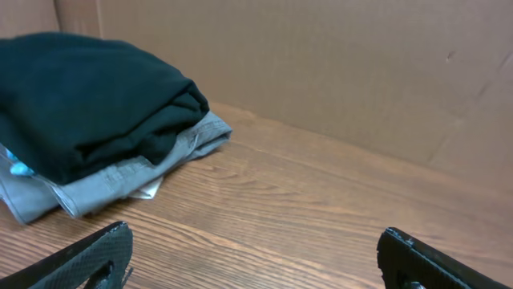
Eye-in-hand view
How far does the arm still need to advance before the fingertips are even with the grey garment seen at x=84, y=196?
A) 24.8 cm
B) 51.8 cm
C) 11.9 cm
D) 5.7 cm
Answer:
C
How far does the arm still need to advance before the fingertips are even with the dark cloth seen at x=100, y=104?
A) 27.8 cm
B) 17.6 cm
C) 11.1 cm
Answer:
B
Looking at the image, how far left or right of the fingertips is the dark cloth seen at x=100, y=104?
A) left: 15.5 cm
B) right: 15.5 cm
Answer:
A
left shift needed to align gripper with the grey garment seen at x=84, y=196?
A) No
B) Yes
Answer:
B
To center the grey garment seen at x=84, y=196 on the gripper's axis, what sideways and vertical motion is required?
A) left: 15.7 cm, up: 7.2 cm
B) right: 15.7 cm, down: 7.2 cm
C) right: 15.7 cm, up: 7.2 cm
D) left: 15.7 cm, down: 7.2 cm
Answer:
D
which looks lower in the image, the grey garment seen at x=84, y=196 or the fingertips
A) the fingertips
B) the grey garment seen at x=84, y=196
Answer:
A
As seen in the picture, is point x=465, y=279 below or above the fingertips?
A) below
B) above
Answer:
A
